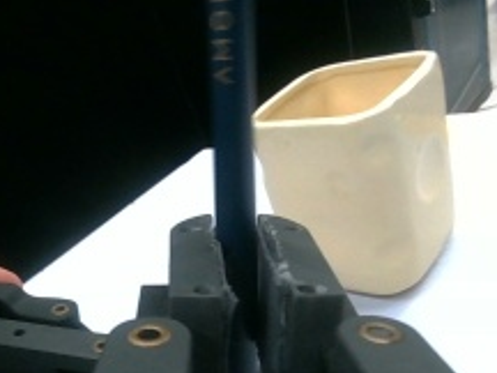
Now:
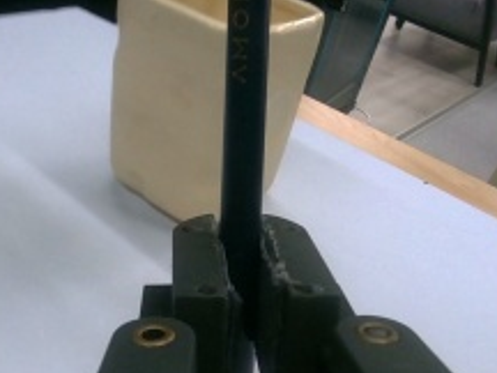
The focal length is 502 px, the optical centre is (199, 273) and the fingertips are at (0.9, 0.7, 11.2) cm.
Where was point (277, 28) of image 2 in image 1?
[397, 93]
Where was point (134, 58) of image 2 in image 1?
[282, 177]
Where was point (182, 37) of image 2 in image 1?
[316, 144]
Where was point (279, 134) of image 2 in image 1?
[443, 176]
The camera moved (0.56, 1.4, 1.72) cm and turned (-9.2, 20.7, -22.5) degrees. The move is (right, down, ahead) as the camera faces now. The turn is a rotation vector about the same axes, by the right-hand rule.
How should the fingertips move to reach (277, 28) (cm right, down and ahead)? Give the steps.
Same point in image 1: (397, 93)
Lens distortion: small
Corrected for the turn = (397, 93) rotated by (9.2, -20.7, 22.5) degrees = (282, 74)
Shift in y = 74 - 28 = 46 px
Pixels from centre = 74 - 273 = -199 px
Depth = (focal length * move down - pixels from centre * move ahead) / shift = (502 * 1.4 - (-199) * 1.72) / 46 = (702.8 - (-342.28)) / 46 = 1045.08 / 46 = 22.7 cm
Right of the camera = (x - centre x) * depth / focal length = (277 - 199) * 22.7 / 502 = 3.5 cm
Down from the camera = (y - centre y) * depth / focal length = (28 - 273) * 22.7 / 502 = -11.1 cm
From the fingertips = (right, down, depth) - fingertips = (3.5, -11.1, 22.7) - (0.9, 0.7, 11.2) = (2.6, -11.8, 11.5) cm
Is that point where the fingertips would close? no
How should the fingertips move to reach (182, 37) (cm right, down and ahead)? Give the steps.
Same point in image 1: (316, 144)
Lens distortion: small
Corrected for the turn = (316, 144) rotated by (9.2, -20.7, 22.5) degrees = (195, 82)
Shift in y = 82 - 37 = 45 px
Pixels from centre = 82 - 273 = -191 px
Depth = (focal length * move down - pixels from centre * move ahead) / shift = (502 * 1.4 - (-191) * 1.72) / 45 = (702.8 - (-328.52)) / 45 = 1031.32 / 45 = 22.9 cm
Right of the camera = (x - centre x) * depth / focal length = (182 - 199) * 22.9 / 502 = -0.8 cm
Down from the camera = (y - centre y) * depth / focal length = (37 - 273) * 22.9 / 502 = -10.8 cm
From the fingertips = (right, down, depth) - fingertips = (-0.8, -10.8, 22.9) - (0.9, 0.7, 11.2) = (-1.7, -11.5, 11.7) cm
Is that point where the fingertips would close? no
